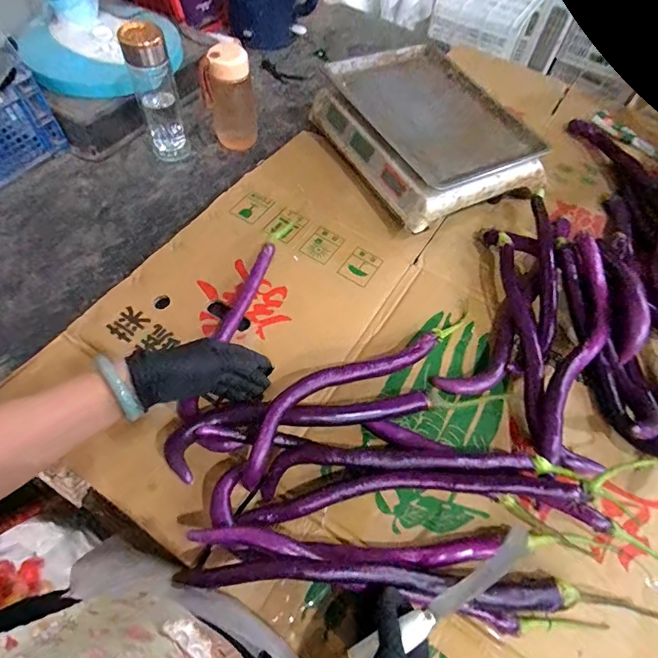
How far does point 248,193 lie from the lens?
0.685 meters

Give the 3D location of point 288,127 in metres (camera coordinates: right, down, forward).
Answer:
(-0.079, -0.387, 0.803)

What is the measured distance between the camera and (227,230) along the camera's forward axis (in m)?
0.649

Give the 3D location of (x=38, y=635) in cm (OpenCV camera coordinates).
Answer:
(-13.4, 14.1, 19.3)

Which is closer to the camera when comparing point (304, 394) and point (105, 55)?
point (304, 394)

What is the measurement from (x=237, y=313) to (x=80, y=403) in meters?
0.221

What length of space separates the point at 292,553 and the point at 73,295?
47.2 cm

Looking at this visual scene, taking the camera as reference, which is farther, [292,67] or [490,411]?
[292,67]

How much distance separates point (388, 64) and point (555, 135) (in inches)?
15.54

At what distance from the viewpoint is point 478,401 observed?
1.715 feet

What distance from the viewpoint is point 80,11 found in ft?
2.454

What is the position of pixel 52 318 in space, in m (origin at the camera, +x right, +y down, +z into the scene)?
(-0.382, -0.014, 0.578)

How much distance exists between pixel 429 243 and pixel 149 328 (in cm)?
43.5

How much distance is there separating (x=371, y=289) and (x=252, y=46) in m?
0.658

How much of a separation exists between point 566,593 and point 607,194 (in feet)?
2.213

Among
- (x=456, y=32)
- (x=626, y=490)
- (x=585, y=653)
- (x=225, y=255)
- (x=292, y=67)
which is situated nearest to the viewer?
(x=585, y=653)

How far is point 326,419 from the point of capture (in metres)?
0.473

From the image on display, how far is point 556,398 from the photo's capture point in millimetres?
493

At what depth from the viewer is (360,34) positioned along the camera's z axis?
0.993 meters

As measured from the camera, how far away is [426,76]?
28.22 inches

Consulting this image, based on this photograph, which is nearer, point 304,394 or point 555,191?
point 304,394

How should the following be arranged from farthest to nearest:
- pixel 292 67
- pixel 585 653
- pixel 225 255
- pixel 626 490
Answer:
pixel 292 67 → pixel 225 255 → pixel 626 490 → pixel 585 653

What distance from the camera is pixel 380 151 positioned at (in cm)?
65.5
